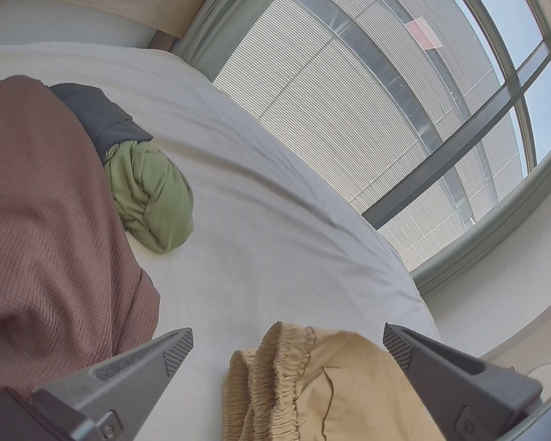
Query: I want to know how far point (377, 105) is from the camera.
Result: 40.7 inches
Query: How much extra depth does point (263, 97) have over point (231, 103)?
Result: 8.5 inches
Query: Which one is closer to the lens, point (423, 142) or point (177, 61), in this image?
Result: Point (177, 61)
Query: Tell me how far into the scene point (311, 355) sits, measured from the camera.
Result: 5.5 inches
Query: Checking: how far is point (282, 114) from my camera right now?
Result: 42.9 inches
